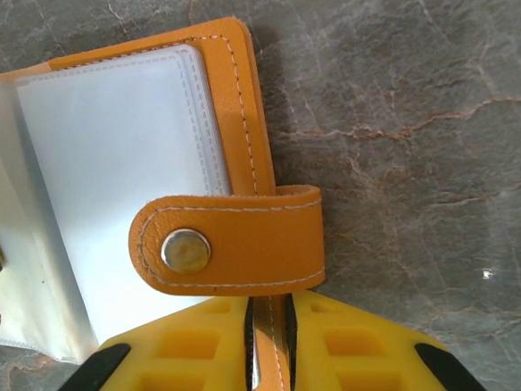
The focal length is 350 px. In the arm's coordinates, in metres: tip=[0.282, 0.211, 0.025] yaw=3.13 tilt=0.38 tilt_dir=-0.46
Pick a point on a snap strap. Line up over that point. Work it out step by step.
Snap strap: pixel (227, 241)
Spot straight below the gripper: (272, 305)
Error right in the picture ≈ -0.001 m
Error up in the picture ≈ 0.029 m
Picture right, in the arm's axes = (cos(yaw), sin(yaw)) = (cos(3.13), sin(3.13)) = (-1.000, 0.012)
Picture up, in the arm's axes = (-sin(yaw), cos(yaw)) = (-0.012, -1.000)
Move = error right * picture right + error up * picture up = -0.001 * (-1.000, 0.012) + 0.029 * (-0.012, -1.000) = (0.001, -0.029) m
Goal = tip + move = (0.282, 0.211) + (0.001, -0.029) = (0.283, 0.182) m
Length of the move = sqrt(0.001^2 + (-0.029)^2) = 0.029 m
Lined up to begin with (within 0.02 m)? 0.029 >= 0.02, so no
